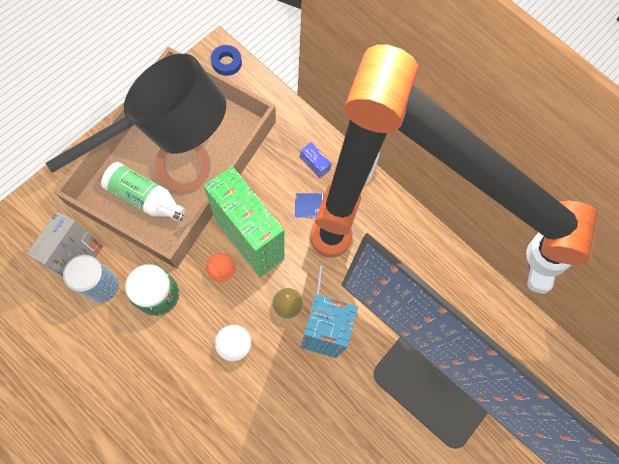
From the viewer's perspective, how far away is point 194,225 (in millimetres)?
1140

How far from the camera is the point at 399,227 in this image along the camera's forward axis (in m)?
1.226

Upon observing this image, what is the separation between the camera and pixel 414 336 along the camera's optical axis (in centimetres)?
99.7

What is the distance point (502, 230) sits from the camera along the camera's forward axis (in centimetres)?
168.3

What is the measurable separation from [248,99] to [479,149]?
0.666m

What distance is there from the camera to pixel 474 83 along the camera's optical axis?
1.297 m

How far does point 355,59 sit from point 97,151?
75.3 cm

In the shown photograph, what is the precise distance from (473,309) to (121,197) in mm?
741

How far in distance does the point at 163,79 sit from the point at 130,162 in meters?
0.187

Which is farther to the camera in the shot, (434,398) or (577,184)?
(577,184)

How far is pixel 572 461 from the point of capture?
0.889 m

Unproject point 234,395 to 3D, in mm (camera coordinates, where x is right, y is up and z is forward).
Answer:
(-141, -309, 1115)

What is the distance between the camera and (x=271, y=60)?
82.35 inches

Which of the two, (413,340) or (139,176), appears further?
(139,176)

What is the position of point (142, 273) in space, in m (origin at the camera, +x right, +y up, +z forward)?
(-0.301, -0.074, 1.077)

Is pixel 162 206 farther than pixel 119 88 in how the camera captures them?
No

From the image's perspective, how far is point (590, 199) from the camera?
1.287 metres

